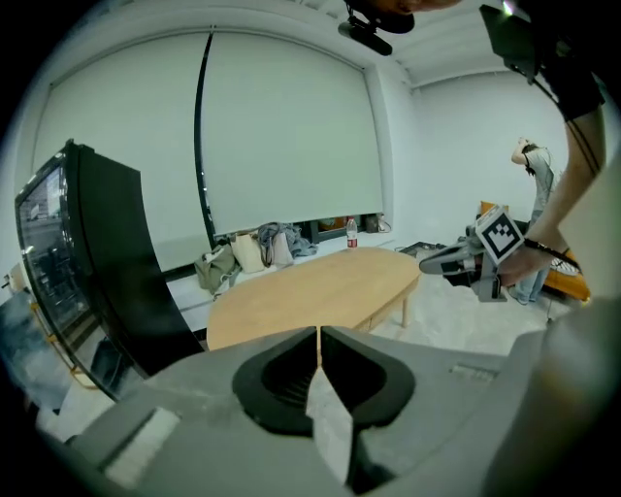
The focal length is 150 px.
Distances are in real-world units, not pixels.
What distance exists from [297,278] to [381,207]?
1390mm

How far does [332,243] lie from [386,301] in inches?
36.07

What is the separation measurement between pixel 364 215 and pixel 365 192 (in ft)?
0.972

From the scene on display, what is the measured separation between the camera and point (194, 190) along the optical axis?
739mm

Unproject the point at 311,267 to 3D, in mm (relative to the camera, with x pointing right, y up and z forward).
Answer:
(-8, -82, 730)

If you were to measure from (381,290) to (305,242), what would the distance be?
698 mm

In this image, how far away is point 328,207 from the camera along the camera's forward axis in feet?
4.169

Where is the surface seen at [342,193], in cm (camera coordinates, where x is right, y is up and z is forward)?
(26.4, 53.6, 129.2)

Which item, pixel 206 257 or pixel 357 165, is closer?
pixel 206 257

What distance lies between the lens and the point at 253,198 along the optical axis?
0.988 m

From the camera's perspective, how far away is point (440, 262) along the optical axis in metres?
0.216

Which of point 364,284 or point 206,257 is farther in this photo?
point 206,257

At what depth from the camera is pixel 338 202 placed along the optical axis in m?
1.297

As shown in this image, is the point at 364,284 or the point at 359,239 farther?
the point at 359,239

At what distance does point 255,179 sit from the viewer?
952mm

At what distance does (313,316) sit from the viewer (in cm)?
40.7

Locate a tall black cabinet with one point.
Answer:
(117, 262)

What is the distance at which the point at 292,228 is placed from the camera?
3.107 ft
